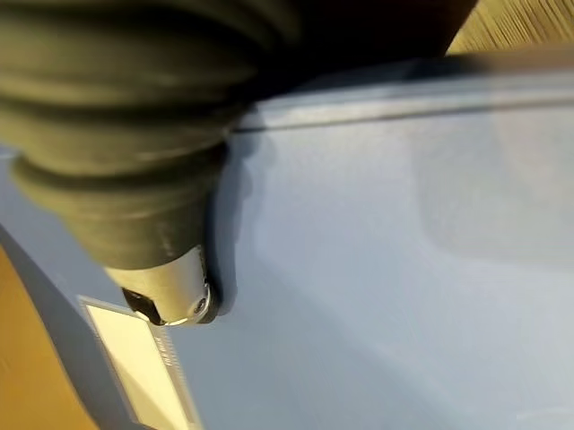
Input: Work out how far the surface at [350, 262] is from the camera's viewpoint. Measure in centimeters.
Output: 6.7 cm.
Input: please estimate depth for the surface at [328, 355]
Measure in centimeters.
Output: 8.3 cm.
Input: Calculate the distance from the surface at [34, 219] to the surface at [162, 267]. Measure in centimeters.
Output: 7.9 cm.
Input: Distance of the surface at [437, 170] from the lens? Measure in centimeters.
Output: 5.3 cm.
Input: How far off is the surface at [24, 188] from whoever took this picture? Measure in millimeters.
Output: 61 mm.
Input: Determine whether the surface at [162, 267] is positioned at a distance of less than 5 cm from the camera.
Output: No.
